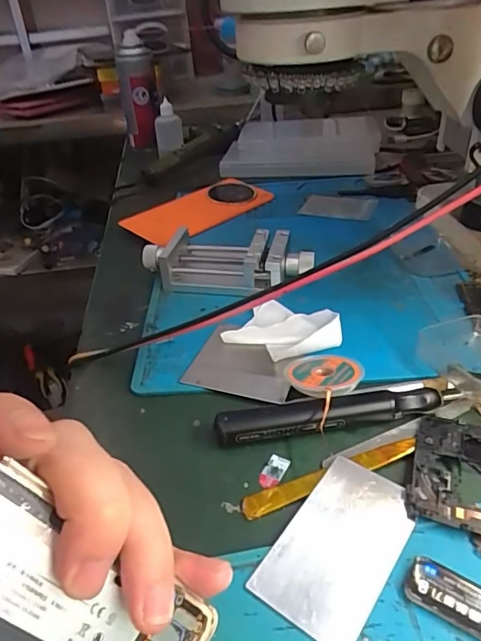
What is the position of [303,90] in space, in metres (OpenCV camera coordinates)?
(0.041, -0.152, 0.323)

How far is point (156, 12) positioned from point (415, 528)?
1.098m

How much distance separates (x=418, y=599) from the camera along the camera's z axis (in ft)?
0.626

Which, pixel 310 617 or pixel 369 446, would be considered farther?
pixel 369 446

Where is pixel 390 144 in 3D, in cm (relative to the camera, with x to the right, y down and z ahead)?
(21.0, -24.7, 68.8)

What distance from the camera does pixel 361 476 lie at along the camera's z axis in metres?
0.240

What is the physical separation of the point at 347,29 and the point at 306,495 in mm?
279

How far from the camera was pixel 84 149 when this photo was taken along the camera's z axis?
1250 millimetres

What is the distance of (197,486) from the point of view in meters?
0.246

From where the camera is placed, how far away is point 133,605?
0.143 m

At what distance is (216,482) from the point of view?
0.247 m

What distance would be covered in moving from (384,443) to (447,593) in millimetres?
78

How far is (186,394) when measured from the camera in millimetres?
300

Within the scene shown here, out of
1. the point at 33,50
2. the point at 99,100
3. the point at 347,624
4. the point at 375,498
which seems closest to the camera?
the point at 347,624

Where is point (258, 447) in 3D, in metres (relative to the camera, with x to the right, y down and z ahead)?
(0.010, 0.068, 0.263)

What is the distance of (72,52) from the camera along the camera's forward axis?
3.284 feet

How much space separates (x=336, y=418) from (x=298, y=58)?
22.0cm

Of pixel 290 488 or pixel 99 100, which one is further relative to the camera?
pixel 99 100

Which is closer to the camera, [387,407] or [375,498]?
[375,498]

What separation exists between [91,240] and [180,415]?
0.800m

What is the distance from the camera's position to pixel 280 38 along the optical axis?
12.20 inches

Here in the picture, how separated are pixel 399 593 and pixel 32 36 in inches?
49.88

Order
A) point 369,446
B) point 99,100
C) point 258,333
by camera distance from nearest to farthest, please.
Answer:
point 369,446, point 258,333, point 99,100
